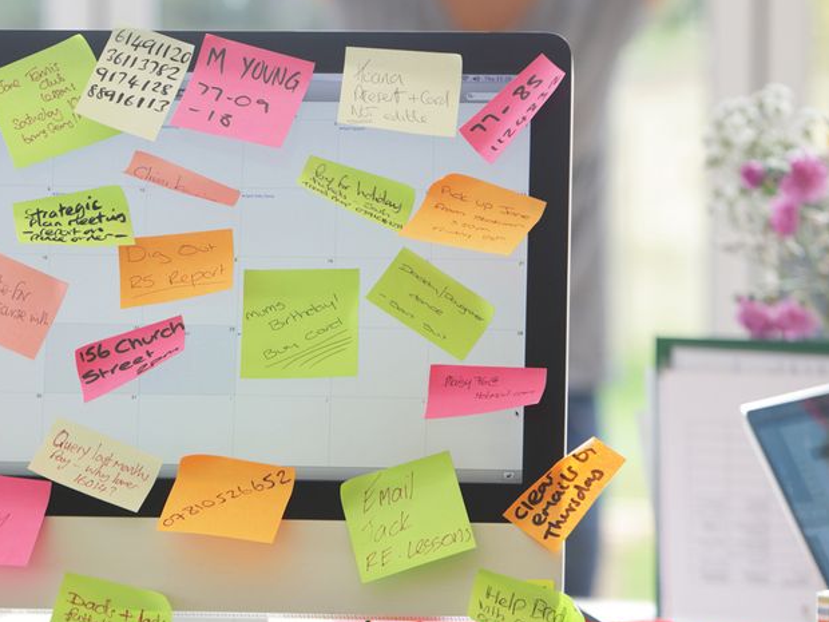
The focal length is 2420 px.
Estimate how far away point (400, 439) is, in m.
1.523
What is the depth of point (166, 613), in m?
1.516
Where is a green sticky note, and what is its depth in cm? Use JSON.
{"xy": [407, 516], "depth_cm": 151.1}
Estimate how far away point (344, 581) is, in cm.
151.6
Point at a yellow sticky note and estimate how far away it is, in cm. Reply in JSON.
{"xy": [474, 216], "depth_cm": 153.4}
